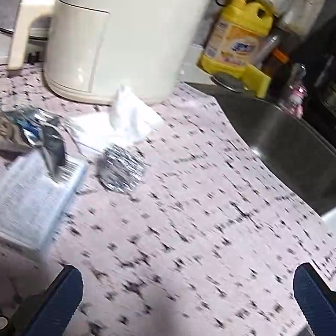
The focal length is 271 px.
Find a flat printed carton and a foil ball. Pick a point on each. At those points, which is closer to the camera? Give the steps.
Flat printed carton: pixel (28, 205), depth ≈ 18.3 cm
Foil ball: pixel (121, 170), depth ≈ 24.1 cm
Comparison: 18.3 < 24.1
Closer: flat printed carton
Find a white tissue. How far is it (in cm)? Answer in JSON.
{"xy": [132, 115], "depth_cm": 32.0}
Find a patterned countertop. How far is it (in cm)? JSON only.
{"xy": [187, 227], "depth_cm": 26.0}
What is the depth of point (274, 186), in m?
0.365
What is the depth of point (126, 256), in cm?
21.3
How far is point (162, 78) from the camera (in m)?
0.355
